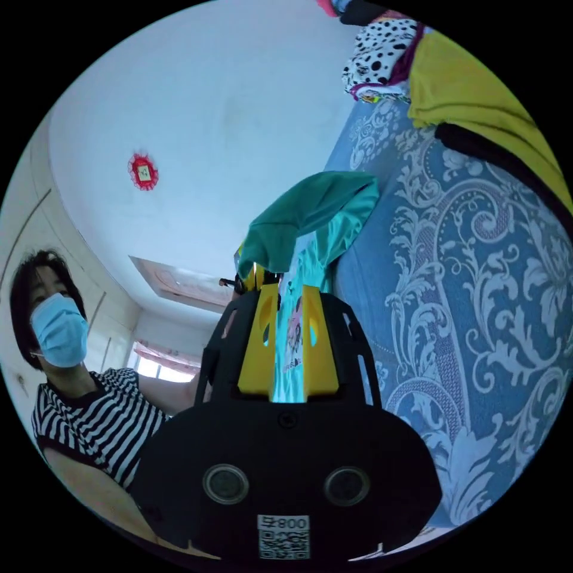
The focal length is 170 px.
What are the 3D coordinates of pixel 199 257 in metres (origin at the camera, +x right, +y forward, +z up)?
(-0.869, 1.474, 0.319)

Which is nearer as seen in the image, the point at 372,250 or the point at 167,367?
the point at 372,250

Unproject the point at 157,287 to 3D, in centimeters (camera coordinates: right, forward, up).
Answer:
(-229.5, 238.1, 5.3)

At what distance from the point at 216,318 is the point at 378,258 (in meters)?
3.105

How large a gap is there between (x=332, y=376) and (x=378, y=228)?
28.8cm

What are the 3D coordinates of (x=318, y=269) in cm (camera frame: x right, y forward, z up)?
(9.7, 54.2, 6.9)

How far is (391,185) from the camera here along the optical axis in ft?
0.757

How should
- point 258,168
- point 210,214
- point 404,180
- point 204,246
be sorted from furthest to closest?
point 204,246
point 210,214
point 258,168
point 404,180

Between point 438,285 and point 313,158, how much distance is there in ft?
2.837

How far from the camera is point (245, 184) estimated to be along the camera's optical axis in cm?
84.6

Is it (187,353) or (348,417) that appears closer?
(348,417)

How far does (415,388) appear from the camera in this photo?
0.421ft

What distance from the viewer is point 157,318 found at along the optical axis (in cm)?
344.4

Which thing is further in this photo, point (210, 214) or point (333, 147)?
point (210, 214)

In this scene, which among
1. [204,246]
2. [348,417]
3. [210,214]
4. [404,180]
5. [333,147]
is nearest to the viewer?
[348,417]

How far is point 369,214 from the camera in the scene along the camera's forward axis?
295 millimetres

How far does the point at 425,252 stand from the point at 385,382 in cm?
16.9

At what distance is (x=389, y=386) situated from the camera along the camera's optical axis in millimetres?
165

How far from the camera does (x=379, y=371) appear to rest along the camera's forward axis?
0.190 metres

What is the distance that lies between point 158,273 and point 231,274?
1350mm

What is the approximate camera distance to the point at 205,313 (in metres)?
2.823

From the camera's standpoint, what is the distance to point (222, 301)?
2.558m

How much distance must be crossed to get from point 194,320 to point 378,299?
3.806 m
